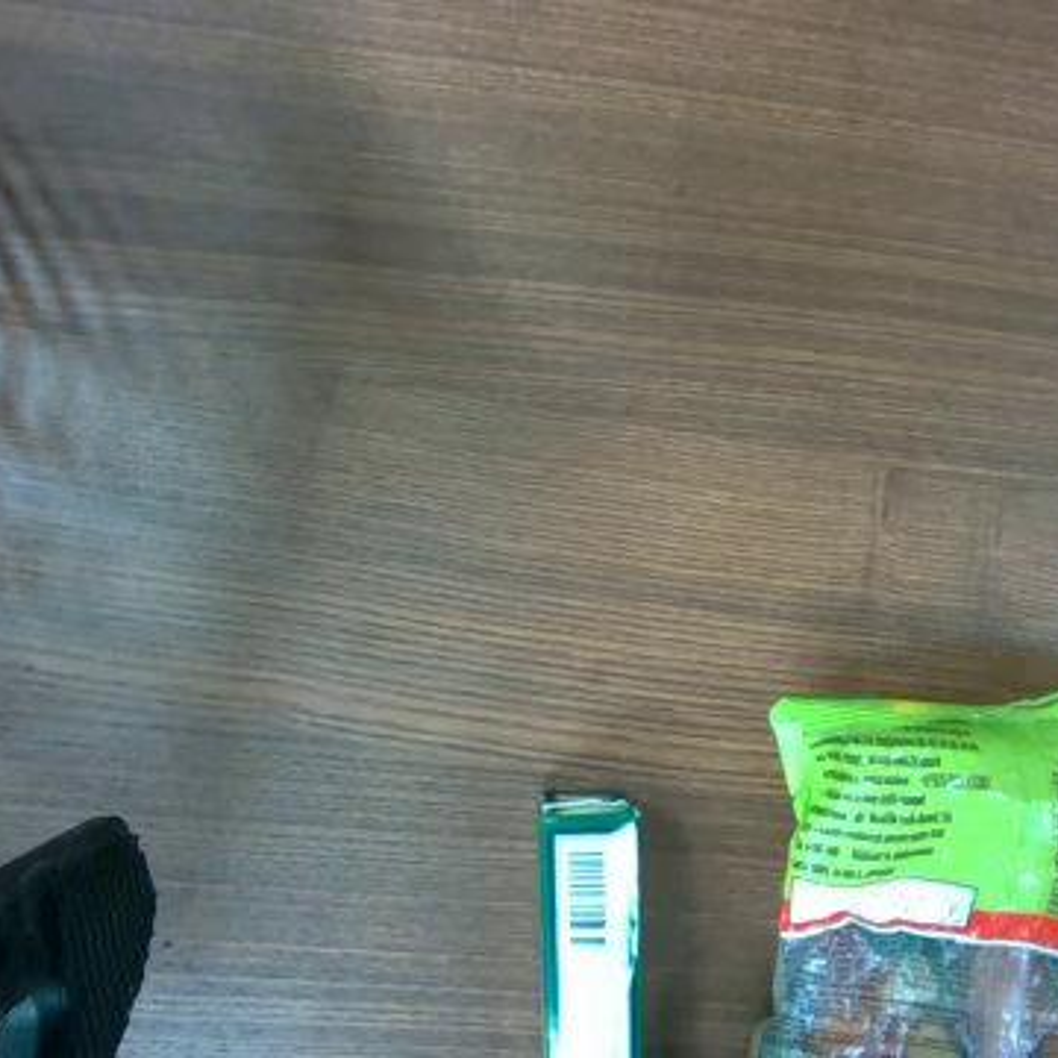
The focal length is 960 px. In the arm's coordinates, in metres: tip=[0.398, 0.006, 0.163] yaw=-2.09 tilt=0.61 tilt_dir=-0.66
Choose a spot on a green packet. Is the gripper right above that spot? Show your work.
Green packet: pixel (589, 821)
Where the gripper would land: (565, 740)
Offset right in the picture ≈ 0.005 m
Offset up in the picture ≈ -0.017 m
Picture right, in the arm's axes = (cos(yaw), sin(yaw)) = (cos(-2.09), sin(-2.09)) = (-0.496, -0.868)
Picture up, in the arm's axes = (-sin(yaw), cos(yaw)) = (0.868, -0.496)
Move = offset right × picture right + offset up × picture up = 0.005 × (-0.496, -0.868) + (-0.017) × (0.868, -0.496) = (-0.017, 0.004) m
Target = tip + move = (0.398, 0.006) + (-0.017, 0.004) = (0.381, 0.010) m
Distance to move = √((-0.017)² + 0.004²) = 0.017 m
Lined up (within 0.02 m)? 0.017 < 0.02, so yes
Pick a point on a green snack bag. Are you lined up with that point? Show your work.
Green snack bag: pixel (962, 797)
Where the gripper would land: (565, 740)
Offset right in the picture ≈ 0.099 m
Offset up in the picture ≈ -0.012 m
Picture right, in the arm's axes = (cos(yaw), sin(yaw)) = (cos(-2.09), sin(-2.09)) = (-0.496, -0.868)
Picture up, in the arm's axes = (-sin(yaw), cos(yaw)) = (0.868, -0.496)
Move = offset right × picture right + offset up × picture up = 0.099 × (-0.496, -0.868) + (-0.012) × (0.868, -0.496) = (-0.060, -0.080) m
Target = tip + move = (0.398, 0.006) + (-0.060, -0.080) = (0.338, -0.074) m
Distance to move = √((-0.060)² + (-0.080)²) = 0.100 m
Lined up (within 0.02 m)? 0.100 ≥ 0.02, so no
